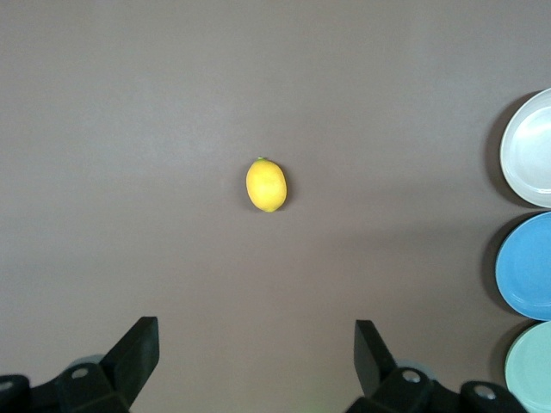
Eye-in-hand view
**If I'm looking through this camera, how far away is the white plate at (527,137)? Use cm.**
From the viewpoint of this photo, the white plate at (527,137) is 54.6 centimetres away.

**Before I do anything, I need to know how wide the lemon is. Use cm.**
In reality, the lemon is 6.3 centimetres wide.

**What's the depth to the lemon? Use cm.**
From where the picture was taken, the lemon is about 52.3 centimetres away.

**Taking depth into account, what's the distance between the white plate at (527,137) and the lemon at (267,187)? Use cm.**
The 3D distance between the white plate at (527,137) and the lemon at (267,187) comes to 43.8 centimetres.

